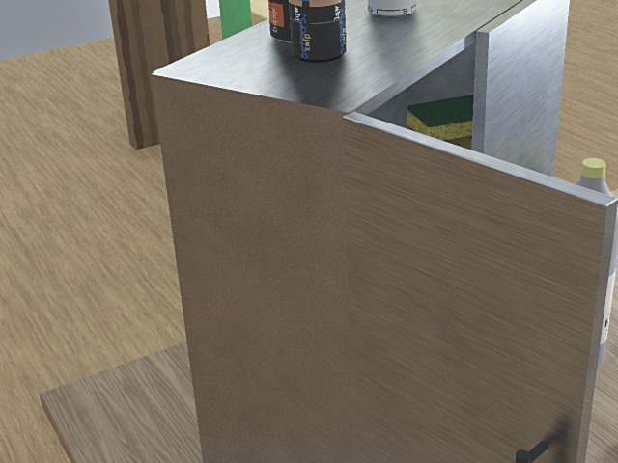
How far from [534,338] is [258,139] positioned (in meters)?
0.304

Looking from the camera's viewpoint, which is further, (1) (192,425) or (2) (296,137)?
(1) (192,425)

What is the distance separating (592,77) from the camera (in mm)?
4761

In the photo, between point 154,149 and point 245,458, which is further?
point 154,149

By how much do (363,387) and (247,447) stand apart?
22.4 centimetres

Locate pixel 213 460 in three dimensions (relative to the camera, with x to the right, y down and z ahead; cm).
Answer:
(-11.2, 27.0, 110.7)

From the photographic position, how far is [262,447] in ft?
3.422

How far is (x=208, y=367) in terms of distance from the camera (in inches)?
40.75

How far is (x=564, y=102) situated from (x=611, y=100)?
224mm

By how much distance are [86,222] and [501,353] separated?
3.067 meters

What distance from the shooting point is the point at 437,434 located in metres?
0.838

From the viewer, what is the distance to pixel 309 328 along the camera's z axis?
91.8cm

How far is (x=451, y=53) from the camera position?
0.925 metres

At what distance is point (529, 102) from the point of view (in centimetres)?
110.8

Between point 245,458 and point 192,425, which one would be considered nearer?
point 245,458

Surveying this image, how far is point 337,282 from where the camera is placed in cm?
87.0

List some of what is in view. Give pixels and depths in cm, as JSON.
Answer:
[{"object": "sponge", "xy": [442, 118], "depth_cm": 116.0}]

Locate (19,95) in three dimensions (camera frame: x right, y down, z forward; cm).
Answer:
(-151.8, -71.7, 493.0)
